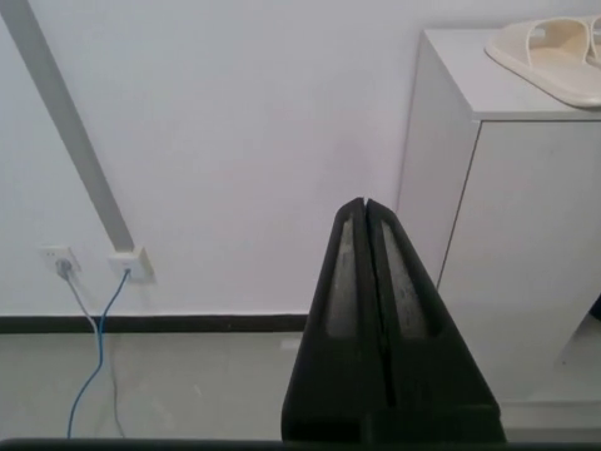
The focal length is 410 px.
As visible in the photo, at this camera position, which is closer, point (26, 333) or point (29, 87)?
point (29, 87)

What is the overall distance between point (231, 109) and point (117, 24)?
207mm

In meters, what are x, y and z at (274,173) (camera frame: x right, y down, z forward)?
(-0.049, -0.102, 0.823)

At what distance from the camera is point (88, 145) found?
0.792 m

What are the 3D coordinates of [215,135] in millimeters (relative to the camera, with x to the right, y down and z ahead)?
(-153, -164, 773)

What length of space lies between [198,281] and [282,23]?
0.643 m

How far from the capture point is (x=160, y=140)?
0.785 m

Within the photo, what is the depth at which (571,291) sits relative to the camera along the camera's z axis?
0.591m

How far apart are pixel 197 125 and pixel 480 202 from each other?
513 mm

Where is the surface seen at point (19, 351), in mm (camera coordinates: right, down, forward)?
(-755, 340, 1163)

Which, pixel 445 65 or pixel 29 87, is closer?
pixel 445 65

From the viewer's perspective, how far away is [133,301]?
43.37 inches

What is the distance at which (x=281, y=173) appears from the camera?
822 mm

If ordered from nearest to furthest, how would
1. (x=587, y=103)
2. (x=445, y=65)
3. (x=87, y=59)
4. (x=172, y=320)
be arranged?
(x=587, y=103), (x=445, y=65), (x=87, y=59), (x=172, y=320)

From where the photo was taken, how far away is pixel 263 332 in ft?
3.812

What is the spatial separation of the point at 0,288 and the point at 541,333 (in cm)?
123.4

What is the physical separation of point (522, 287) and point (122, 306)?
96.2 centimetres

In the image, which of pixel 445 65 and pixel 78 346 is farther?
pixel 78 346

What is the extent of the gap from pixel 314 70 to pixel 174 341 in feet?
2.713

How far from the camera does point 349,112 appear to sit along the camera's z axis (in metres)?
0.731

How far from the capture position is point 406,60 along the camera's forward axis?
0.667 meters

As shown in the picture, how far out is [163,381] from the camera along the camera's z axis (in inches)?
42.47

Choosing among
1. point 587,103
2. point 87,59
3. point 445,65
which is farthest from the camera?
point 87,59
